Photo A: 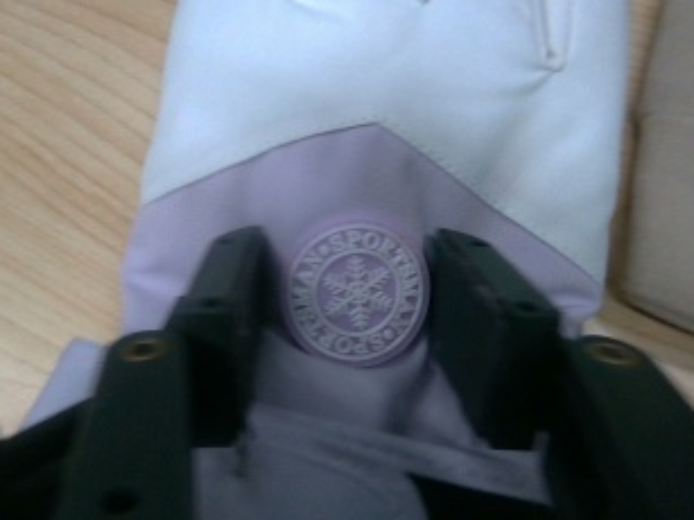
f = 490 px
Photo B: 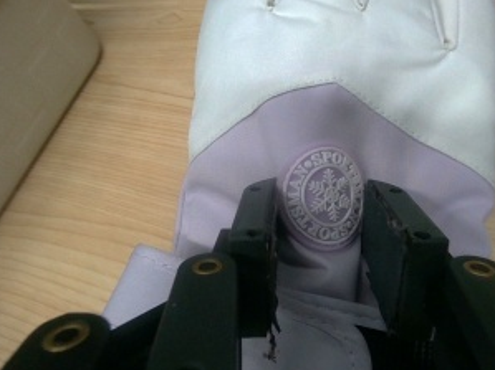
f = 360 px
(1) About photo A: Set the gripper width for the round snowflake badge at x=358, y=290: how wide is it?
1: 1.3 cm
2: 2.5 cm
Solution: 2: 2.5 cm
